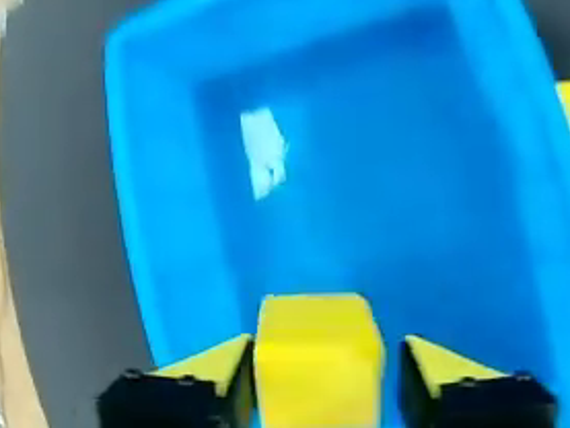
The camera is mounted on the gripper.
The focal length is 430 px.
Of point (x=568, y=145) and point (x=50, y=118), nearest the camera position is point (x=568, y=145).
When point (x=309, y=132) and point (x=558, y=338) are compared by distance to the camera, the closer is point (x=558, y=338).
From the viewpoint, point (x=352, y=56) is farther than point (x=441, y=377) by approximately 12.4 centimeters.
